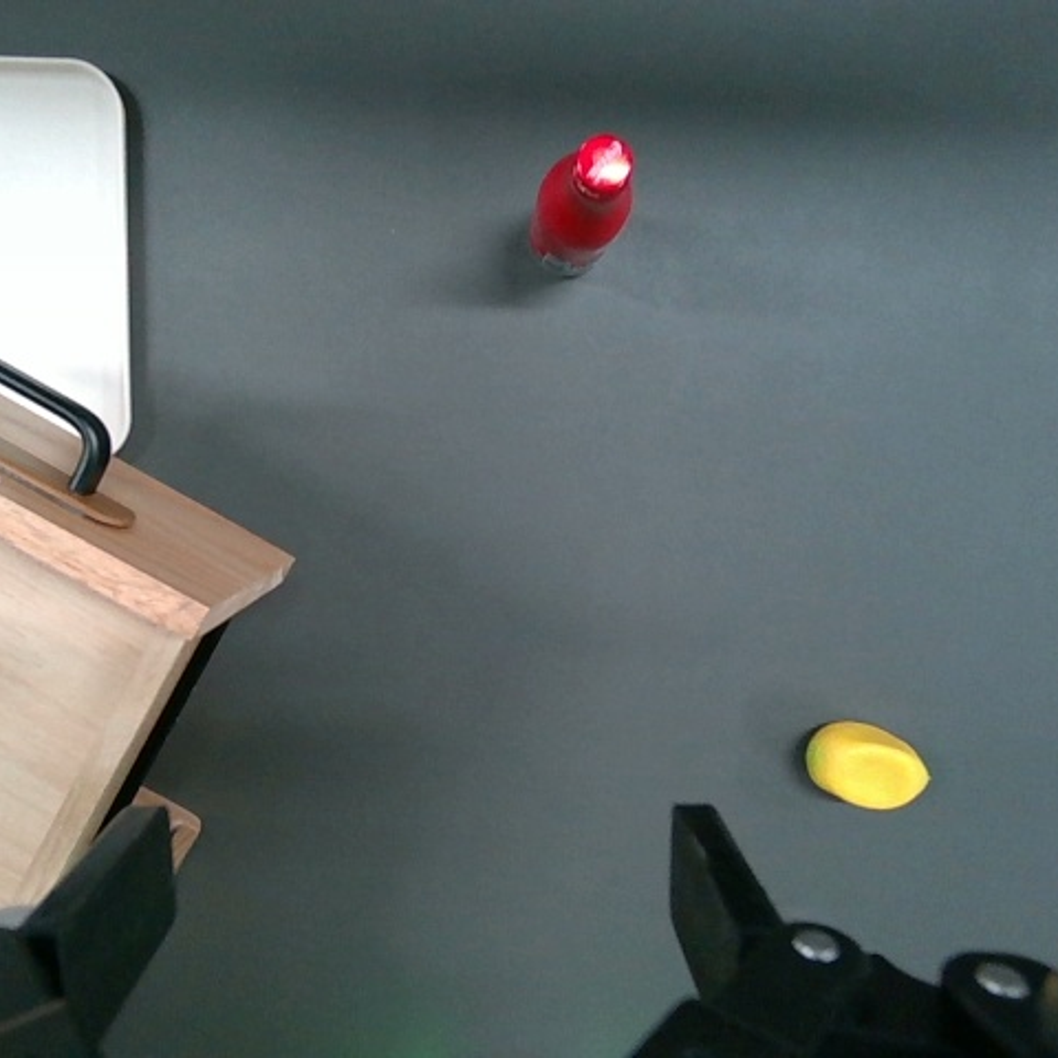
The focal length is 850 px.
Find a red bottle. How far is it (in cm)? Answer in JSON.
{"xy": [585, 192], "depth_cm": 41.7}
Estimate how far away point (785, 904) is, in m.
0.656
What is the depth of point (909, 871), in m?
0.650
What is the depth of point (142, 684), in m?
0.345
